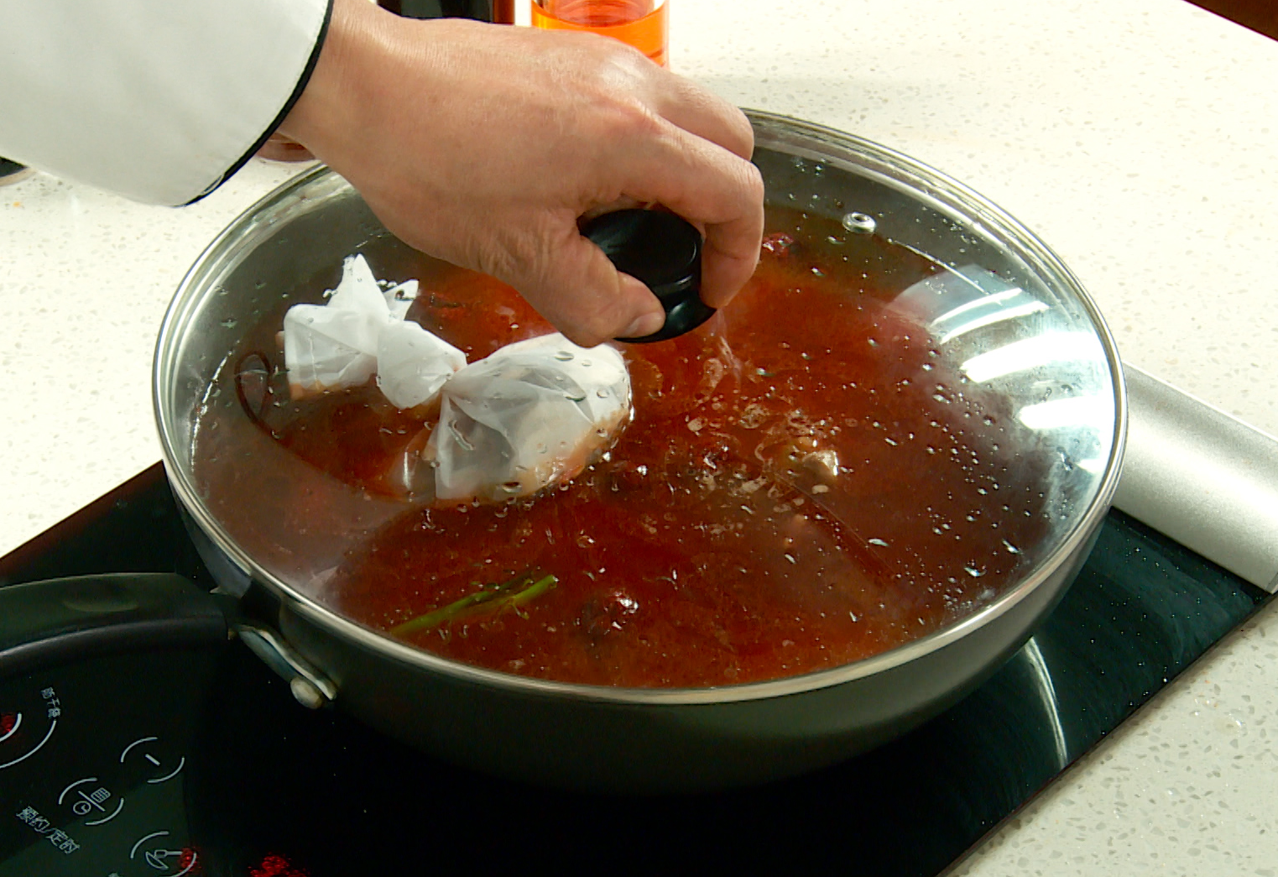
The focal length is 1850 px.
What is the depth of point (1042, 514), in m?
0.607
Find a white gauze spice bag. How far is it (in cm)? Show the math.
Pixel: (525, 418)
Edge pixels: (434, 467), (625, 364)
Size in the image = √((625 - 434)² + (467 - 364)²) = 217 px
True size ≈ 7.2 cm
Distance from the camera = focal length × true size / size in the image = 1850 × 7.2 / 217 = 61.4 cm
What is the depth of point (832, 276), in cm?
69.0
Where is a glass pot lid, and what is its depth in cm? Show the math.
Pixel: (921, 388)
Edge pixels: (155, 388), (1121, 381)
Size in the image = √((1121 - 155)² + (388 - 381)²) = 966 px
True size ≈ 33.5 cm
Distance from the camera = focal length × true size / size in the image = 1850 × 33.5 / 966 = 64.2 cm
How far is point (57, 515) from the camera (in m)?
0.708
